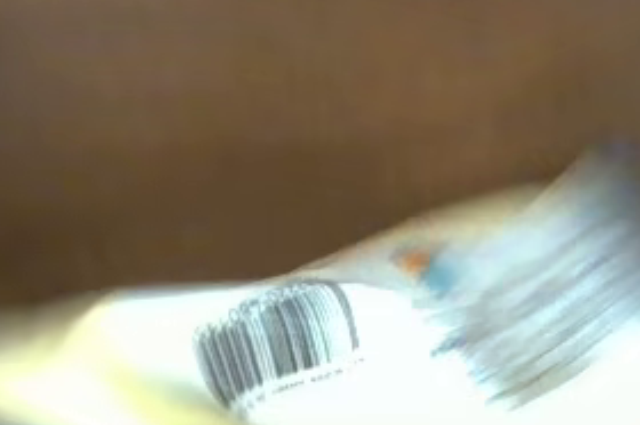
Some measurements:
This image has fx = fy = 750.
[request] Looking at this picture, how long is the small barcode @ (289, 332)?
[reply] 0.055 m.
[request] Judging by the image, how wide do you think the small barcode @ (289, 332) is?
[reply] 0.029 m.
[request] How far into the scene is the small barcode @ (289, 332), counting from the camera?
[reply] 0.257 m.
